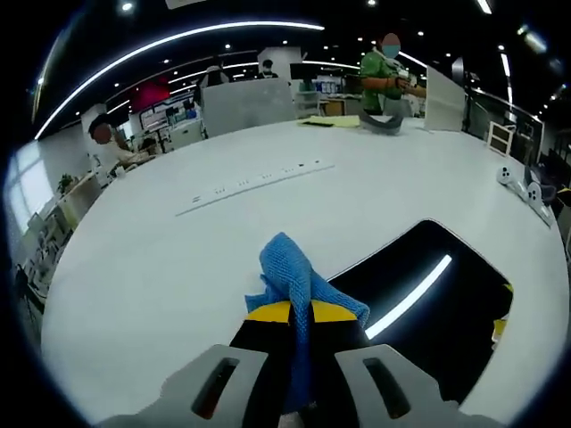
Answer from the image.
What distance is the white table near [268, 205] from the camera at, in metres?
Looks like 0.250 m.

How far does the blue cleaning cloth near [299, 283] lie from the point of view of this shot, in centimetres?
The blue cleaning cloth near [299, 283] sits about 11.0 cm away.

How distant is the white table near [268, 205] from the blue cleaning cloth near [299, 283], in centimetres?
15.7 cm

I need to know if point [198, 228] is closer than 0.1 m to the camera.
no

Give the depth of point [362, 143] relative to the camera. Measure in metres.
Depth: 0.465 m.

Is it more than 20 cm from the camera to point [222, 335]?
no

